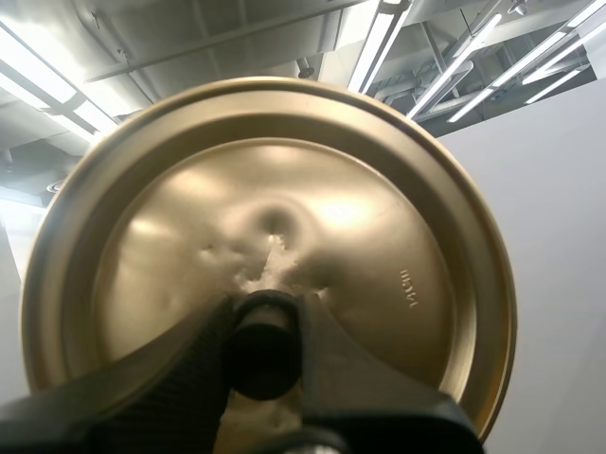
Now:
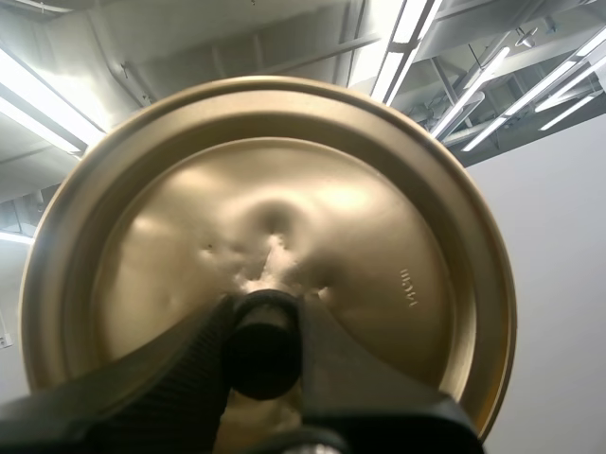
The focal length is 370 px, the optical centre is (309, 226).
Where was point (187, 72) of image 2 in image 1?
[166, 26]
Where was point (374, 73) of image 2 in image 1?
[362, 36]
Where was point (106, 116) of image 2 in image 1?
[78, 71]
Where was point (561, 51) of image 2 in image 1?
[552, 21]
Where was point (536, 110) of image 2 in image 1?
[523, 82]
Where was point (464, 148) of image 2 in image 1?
[449, 119]
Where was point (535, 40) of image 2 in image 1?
[528, 7]
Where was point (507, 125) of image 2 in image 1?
[494, 97]
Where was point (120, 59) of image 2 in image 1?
[91, 6]
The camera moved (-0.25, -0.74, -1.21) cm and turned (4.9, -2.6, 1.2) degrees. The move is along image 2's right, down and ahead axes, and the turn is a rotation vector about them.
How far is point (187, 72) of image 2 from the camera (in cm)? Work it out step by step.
In image 1: (166, 26)
Lens distortion: small
Corrected for the turn = (166, 26) rotated by (-4.9, 2.6, -1.2) degrees = (187, 71)
Parallax in y = 71 − 72 = -1 px, too small to triangulate
Estimated depth ≈ 202.0 cm
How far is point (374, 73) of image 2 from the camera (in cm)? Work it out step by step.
In image 1: (362, 36)
Lens distortion: small
Corrected for the turn = (362, 36) rotated by (-4.9, 2.6, -1.2) degrees = (373, 72)
Parallax in x = 373 − 374 = -1 px, too small to triangulate
Estimated depth ≈ 265.7 cm
